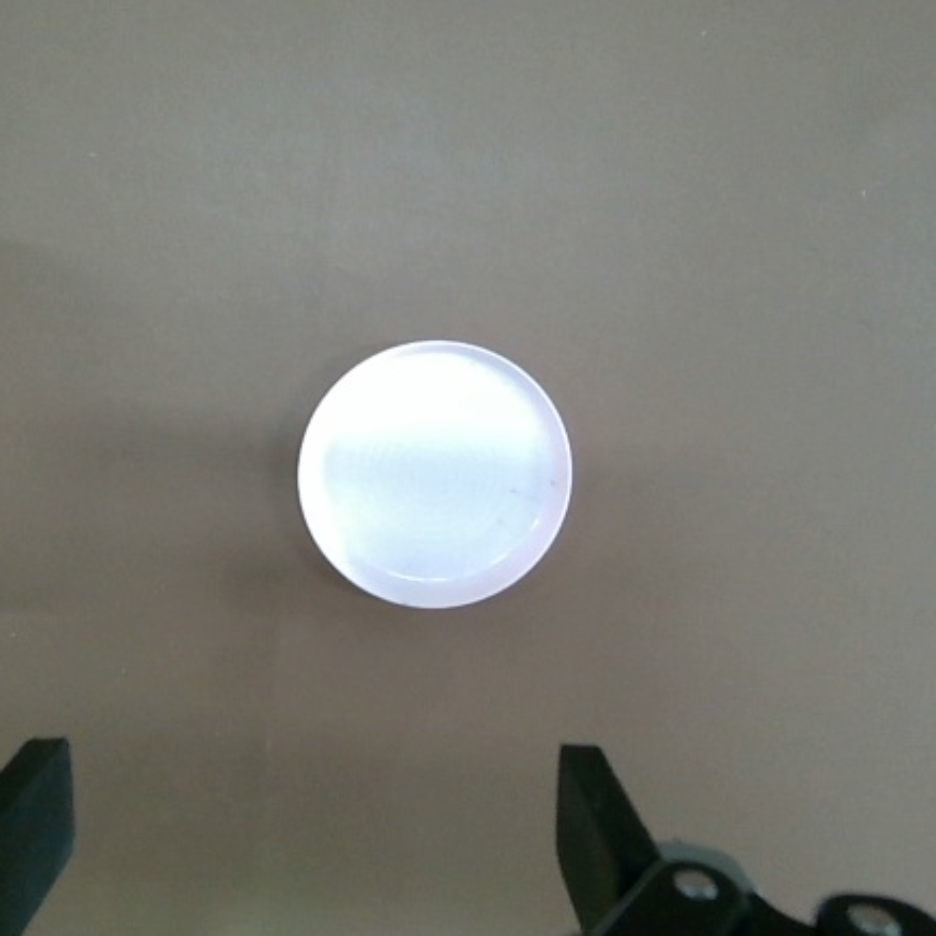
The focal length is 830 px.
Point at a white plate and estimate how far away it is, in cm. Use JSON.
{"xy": [438, 459], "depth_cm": 57.4}
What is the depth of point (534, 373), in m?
0.567
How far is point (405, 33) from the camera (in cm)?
52.3
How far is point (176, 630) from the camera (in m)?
0.600
